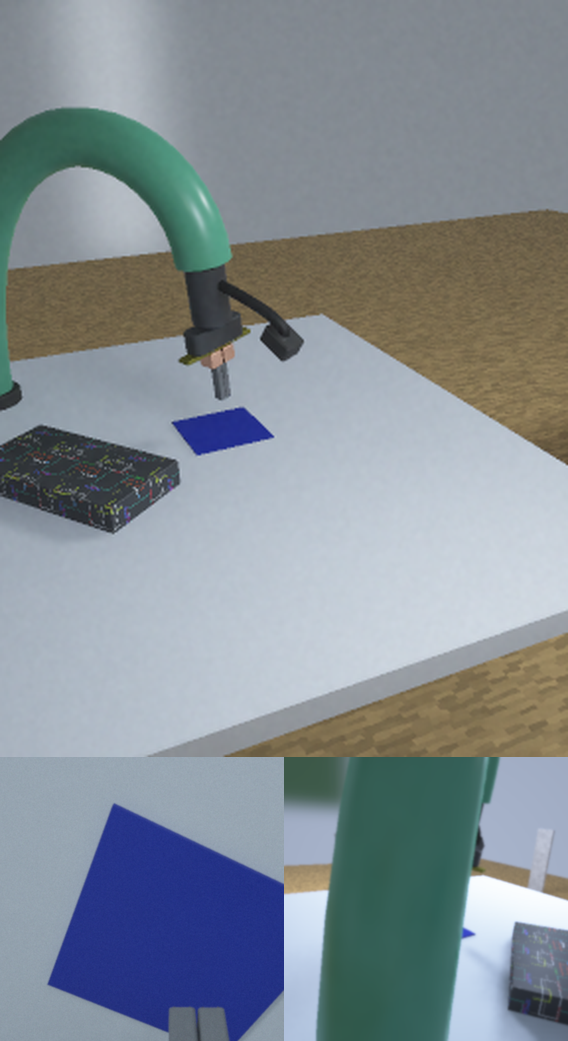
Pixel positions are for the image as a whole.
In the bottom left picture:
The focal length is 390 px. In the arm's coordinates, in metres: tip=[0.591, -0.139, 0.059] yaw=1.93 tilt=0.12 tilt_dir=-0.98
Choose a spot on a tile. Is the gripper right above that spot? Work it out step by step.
Tile: at (184, 930)
Where the gripper would land: (202, 925)
Error right in the image ≈ -0.009 m
Error up in the image ≈ -0.003 m
Image right, in the arm's axes = (cos(yaw), sin(yaw)) = (cos(1.93), sin(1.93)) = (-0.352, 0.936)
Image up, in the arm's axes = (-sin(yaw), cos(yaw)) = (-0.936, -0.352)
Move = error right × image right + error up × image up = -0.009 × (-0.352, 0.936) + (-0.003) × (-0.936, -0.352) = (0.006, -0.007) m
New position = tip + move = (0.591, -0.139) + (0.006, -0.007) = (0.597, -0.146) m
Distance to move = √(0.006² + (-0.007)²) = 0.009 m
Lined up (within 0.02 m)? 0.009 < 0.02, so yes
